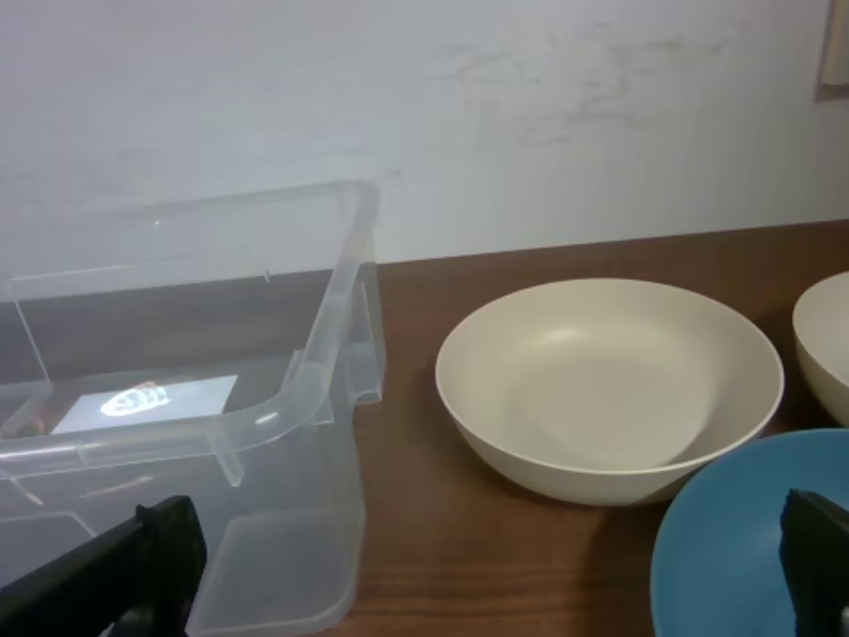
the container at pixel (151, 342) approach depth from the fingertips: 333 mm
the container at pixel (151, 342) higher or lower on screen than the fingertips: higher
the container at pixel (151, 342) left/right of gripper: left
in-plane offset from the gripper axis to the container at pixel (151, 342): left: 264 mm, then down: 138 mm
